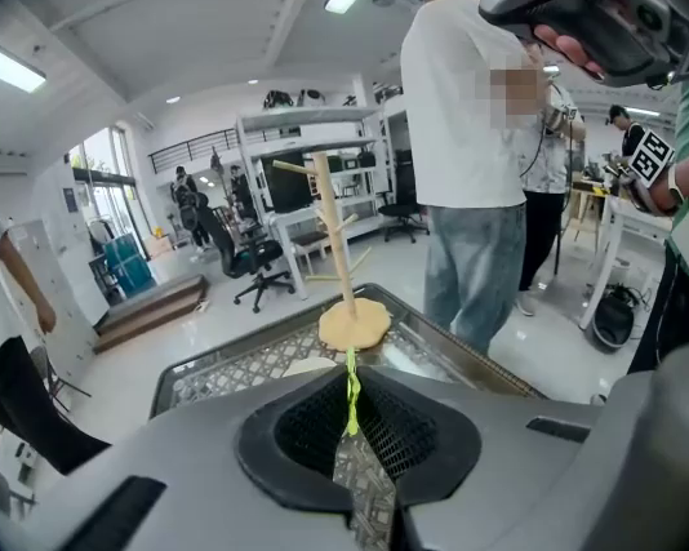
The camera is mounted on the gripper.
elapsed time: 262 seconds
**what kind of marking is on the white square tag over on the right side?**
it has a blocky black and white pattern, like a fiducial marker.

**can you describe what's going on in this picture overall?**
it's a bright indoor workspace with white walls, a shiny pale floor, office chairs, shelves and several people around. in front of the camera, a wooden stand with pegs sits near a tray-like surface, and a dark gripper is pointed towards it.

**Depth estimate for the spot at pixel [275, 360], please.**
The camera's distance to the spot at pixel [275, 360] comes out to 397 mm.

**How far does the spot at pixel [275, 360] sit from the wooden peg stand seen at [354, 323]?**
The Euclidean distance from the wooden peg stand seen at [354, 323] to the spot at pixel [275, 360] measures 192 mm.

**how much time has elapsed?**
262 seconds

**From the camera, how far is the spot at pixel [469, 155]?**
As far as I can tell, the spot at pixel [469, 155] is 399 mm from the camera.

**Estimate the distance between the camera and the spot at pixel [391, 328].**
The distance between the lens and the spot at pixel [391, 328] is 412 mm.

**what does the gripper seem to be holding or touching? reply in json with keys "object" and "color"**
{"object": "thin strip", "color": "yellow-green"}

